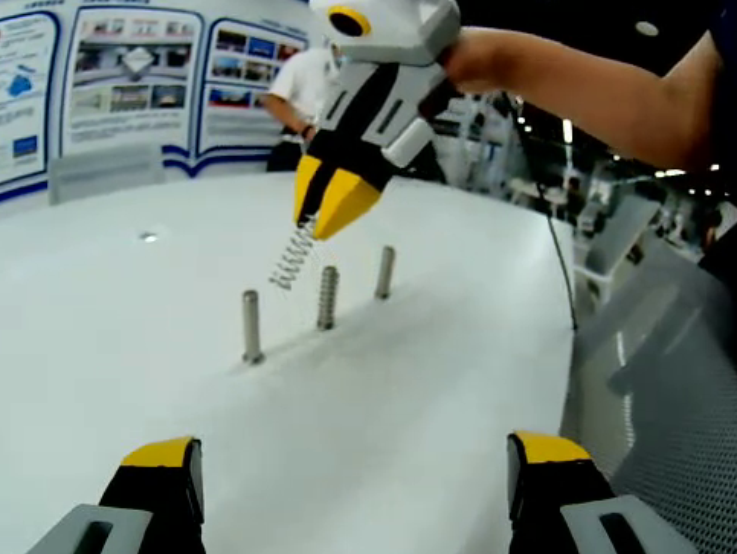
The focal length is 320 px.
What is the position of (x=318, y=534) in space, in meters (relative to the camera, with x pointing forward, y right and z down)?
(0.121, -0.023, 0.128)

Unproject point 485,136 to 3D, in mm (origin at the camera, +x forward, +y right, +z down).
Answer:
(2437, 1010, -1193)

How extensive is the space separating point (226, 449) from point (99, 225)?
58.9cm

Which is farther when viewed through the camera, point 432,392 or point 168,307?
point 168,307

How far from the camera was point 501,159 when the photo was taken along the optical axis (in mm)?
2664

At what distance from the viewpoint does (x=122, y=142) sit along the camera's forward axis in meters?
1.493

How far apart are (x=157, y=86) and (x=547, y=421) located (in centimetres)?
242.4

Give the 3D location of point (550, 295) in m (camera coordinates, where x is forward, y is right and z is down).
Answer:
(0.472, 0.300, 0.027)

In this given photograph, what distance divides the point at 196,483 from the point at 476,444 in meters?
0.181

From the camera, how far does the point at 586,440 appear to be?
215 mm

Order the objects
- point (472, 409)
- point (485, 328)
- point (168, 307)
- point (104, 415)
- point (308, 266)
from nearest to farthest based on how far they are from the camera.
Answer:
point (104, 415)
point (472, 409)
point (168, 307)
point (485, 328)
point (308, 266)

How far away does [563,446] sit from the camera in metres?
0.089

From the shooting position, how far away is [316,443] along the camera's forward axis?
17.7cm

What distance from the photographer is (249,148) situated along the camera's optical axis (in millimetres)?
2348

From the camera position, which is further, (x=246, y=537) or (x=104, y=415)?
(x=104, y=415)

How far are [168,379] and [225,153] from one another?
96.00 inches

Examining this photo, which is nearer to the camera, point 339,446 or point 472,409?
point 339,446

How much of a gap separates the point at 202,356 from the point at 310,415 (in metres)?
0.103

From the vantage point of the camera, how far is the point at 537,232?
990mm

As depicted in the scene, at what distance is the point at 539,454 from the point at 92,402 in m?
0.262

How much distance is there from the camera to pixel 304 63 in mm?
1298

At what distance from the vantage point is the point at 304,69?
130.6 centimetres

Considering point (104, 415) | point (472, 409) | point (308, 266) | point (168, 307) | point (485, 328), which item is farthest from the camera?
point (308, 266)
